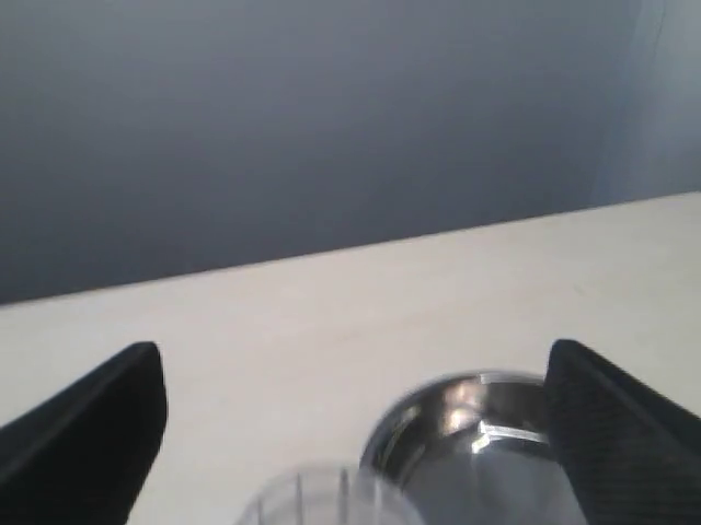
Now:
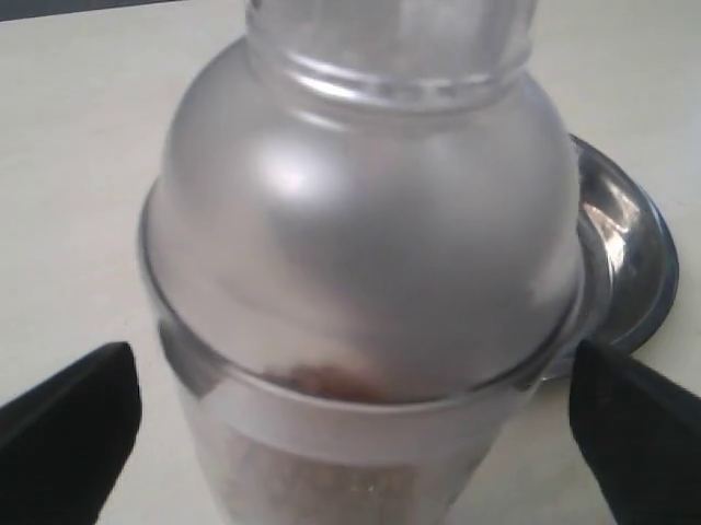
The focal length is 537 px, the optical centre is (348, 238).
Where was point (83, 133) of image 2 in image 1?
[207, 398]
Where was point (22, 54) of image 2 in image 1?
[163, 317]
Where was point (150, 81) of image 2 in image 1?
[263, 343]
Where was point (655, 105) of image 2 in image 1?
out of view
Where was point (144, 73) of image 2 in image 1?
[258, 335]
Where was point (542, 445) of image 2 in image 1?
out of view
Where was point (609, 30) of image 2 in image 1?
[681, 286]
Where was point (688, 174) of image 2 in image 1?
out of view
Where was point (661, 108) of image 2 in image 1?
out of view
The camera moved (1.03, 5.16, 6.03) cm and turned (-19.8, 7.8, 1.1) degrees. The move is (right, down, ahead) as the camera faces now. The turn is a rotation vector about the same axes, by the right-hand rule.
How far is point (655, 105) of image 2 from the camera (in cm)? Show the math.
In image 1: out of view, so can't triangulate
Depth by eye: about 47.7 cm
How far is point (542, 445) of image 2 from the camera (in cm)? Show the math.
In image 1: out of view, so can't triangulate
Depth by eye: about 24.8 cm
